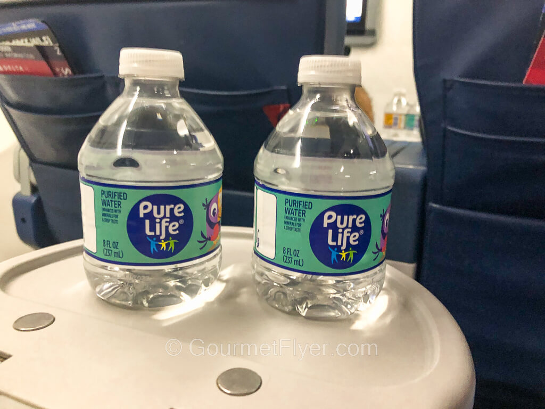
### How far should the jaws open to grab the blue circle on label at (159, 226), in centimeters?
3.1 centimeters.

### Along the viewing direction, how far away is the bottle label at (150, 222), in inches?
11.3 inches.

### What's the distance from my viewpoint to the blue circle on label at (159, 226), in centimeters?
28.8 centimeters.

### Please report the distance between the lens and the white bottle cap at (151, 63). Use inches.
11.1 inches.

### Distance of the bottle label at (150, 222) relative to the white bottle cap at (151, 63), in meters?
0.072 meters.

